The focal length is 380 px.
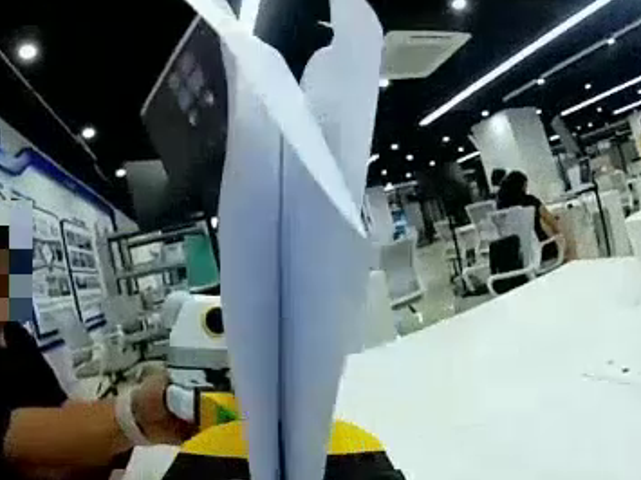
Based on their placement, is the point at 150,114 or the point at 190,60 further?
the point at 150,114

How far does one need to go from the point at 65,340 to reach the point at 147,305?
2215mm

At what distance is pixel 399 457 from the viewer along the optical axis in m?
0.345

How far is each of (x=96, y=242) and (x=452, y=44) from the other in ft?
15.047

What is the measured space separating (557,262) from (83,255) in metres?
4.611

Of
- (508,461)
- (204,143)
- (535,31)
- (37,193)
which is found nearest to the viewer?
(508,461)

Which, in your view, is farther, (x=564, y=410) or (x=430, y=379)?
(x=430, y=379)

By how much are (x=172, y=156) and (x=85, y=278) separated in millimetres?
3203

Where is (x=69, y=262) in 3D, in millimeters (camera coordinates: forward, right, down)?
(3102, -2414, 218)

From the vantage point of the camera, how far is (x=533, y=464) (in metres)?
0.255

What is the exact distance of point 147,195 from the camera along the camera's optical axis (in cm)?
165.4

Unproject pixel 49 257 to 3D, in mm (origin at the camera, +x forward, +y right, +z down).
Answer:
(2665, -2310, 146)

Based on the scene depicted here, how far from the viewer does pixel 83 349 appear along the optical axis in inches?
100.54

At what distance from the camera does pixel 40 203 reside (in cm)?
266.5

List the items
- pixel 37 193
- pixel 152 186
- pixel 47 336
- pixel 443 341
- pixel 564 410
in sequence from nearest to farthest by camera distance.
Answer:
pixel 564 410 → pixel 443 341 → pixel 152 186 → pixel 47 336 → pixel 37 193

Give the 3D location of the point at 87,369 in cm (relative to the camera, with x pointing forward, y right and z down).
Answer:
(231.9, -170.3, 96.9)

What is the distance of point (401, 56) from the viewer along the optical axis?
3.163 metres

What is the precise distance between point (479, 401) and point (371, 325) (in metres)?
1.783

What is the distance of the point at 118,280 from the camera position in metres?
4.666

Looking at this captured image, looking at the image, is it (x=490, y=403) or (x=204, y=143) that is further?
(x=204, y=143)

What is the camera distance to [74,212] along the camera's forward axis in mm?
3600

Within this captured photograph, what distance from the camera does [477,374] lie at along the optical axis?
0.493 meters

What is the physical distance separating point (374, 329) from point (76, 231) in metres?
3.316
